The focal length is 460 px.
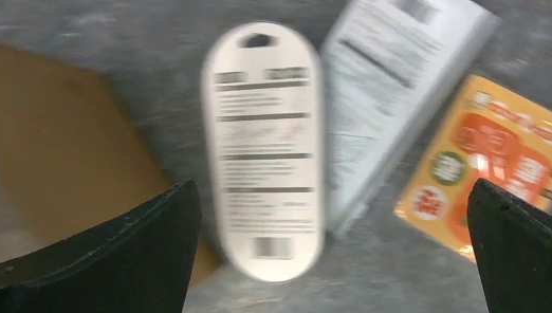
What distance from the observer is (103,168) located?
0.294 meters

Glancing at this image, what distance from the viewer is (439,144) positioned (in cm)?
28.3

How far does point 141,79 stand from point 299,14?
0.130 m

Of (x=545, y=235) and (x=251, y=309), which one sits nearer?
(x=545, y=235)

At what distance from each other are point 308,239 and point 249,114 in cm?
8.9

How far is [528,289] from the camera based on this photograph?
0.096 meters

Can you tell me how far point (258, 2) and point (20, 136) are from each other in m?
0.173

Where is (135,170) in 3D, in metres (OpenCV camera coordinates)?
(-0.092, 0.009, 0.322)

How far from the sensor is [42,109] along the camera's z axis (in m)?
0.281

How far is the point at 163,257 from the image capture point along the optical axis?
121mm

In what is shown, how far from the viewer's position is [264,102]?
0.296 m

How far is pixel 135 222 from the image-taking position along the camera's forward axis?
0.110 metres

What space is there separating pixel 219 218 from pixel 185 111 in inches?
3.23

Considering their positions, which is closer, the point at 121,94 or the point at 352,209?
the point at 352,209

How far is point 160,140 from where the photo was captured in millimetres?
353

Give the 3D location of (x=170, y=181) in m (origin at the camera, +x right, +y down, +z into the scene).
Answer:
(-0.076, 0.018, 0.351)
